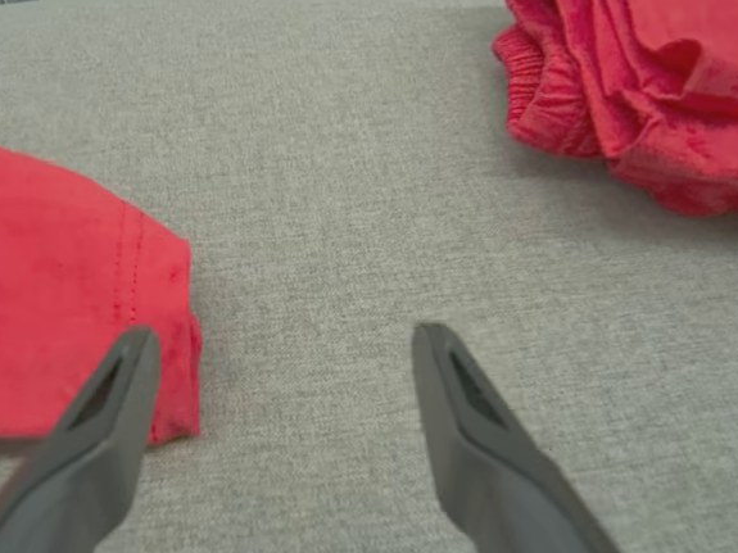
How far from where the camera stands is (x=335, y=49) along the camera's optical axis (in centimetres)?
27.1

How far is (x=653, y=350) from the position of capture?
17.5 centimetres

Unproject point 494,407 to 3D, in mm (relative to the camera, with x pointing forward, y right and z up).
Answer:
(91, 17, -18)

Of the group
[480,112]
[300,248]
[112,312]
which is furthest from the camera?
[480,112]

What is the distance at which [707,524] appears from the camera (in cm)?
14.7

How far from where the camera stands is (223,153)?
213mm

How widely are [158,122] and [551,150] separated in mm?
134

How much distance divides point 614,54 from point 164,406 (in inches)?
6.14

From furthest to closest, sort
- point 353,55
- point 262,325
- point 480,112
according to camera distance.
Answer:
1. point 353,55
2. point 480,112
3. point 262,325

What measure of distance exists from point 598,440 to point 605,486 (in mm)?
11

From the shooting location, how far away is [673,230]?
0.206m

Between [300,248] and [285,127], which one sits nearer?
[300,248]

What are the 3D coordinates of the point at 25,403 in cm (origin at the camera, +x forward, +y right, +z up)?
(12.6, -7.4, -2.7)

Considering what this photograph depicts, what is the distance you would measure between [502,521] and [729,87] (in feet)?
0.479

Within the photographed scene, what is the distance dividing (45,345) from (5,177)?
53mm

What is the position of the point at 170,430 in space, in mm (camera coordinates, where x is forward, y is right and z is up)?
(136, -44, -35)

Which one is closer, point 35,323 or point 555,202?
point 35,323

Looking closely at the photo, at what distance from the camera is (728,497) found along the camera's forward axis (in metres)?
0.152

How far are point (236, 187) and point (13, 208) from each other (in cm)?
7.1

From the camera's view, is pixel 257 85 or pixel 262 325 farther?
pixel 257 85

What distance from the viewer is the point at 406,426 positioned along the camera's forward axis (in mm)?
152

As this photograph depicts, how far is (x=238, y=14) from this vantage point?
29.6 cm

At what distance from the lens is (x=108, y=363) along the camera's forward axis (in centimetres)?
9.1
